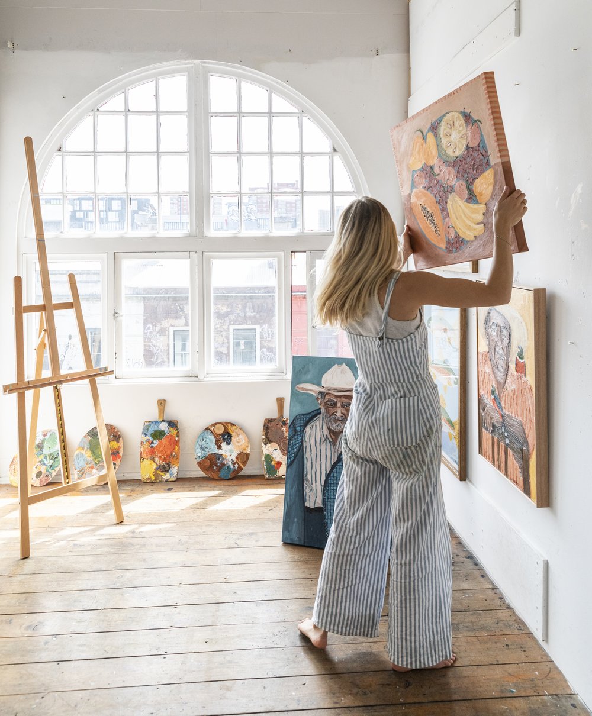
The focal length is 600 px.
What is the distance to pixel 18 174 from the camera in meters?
4.05

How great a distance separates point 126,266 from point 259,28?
6.10 feet

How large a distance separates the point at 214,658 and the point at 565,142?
2.18m

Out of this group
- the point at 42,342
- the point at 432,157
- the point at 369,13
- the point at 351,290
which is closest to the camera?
the point at 351,290

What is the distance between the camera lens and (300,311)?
14.2 ft

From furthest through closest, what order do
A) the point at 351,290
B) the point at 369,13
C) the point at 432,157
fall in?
the point at 369,13 → the point at 432,157 → the point at 351,290

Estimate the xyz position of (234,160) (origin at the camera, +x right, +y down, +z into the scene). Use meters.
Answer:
(-0.44, -1.40, 4.25)

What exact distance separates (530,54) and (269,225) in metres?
2.31

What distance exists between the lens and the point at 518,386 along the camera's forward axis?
2.29m

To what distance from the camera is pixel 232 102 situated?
4215 millimetres

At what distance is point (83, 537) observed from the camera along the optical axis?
3264 mm

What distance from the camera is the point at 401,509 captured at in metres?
2.00

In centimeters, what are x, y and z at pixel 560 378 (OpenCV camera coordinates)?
(91, 7, 205)

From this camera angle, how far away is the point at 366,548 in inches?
84.5

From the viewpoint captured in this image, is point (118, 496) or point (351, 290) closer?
point (351, 290)

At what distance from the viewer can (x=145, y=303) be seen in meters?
4.25

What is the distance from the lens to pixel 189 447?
4.28 metres

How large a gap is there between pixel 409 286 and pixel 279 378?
2561 mm

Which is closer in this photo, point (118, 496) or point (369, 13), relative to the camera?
point (118, 496)

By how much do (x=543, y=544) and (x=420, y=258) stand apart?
3.97 ft

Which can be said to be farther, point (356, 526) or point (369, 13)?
point (369, 13)

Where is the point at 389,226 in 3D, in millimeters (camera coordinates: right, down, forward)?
(299, -419, 1903)

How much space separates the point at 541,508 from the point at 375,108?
3027 millimetres
